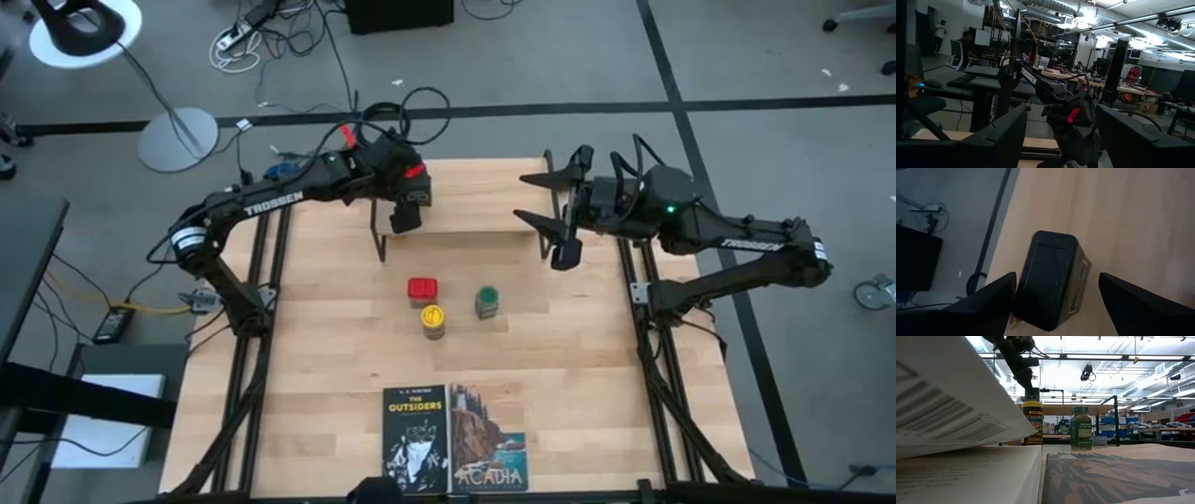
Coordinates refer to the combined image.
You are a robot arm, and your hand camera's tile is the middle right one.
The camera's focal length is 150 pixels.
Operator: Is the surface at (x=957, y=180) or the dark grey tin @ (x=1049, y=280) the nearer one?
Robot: The dark grey tin @ (x=1049, y=280)
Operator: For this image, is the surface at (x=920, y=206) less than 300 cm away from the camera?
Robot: Yes
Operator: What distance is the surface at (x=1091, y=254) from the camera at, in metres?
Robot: 0.155 m
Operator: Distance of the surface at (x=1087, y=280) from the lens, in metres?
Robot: 0.151 m
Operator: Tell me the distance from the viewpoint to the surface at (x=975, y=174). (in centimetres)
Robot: 176.5 cm
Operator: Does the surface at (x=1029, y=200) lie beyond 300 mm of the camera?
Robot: No
